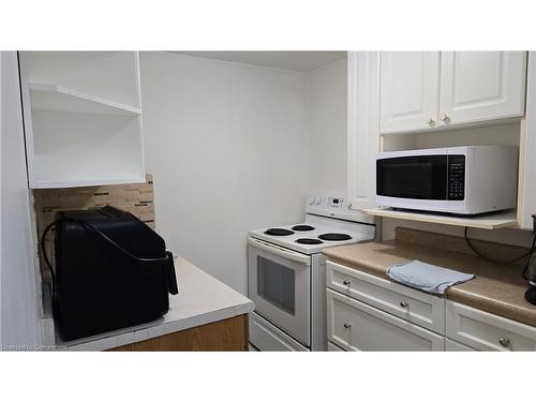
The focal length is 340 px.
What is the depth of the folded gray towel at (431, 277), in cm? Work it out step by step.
Edges: (386, 271), (475, 277)
True size ≈ 39.5 cm
Size in pixels = √((475 − 386)² + (277 − 271)²) = 89 px
Depth = focal length × true size / size in pixels = 340 × 39.5 / 89 = 150.9 cm
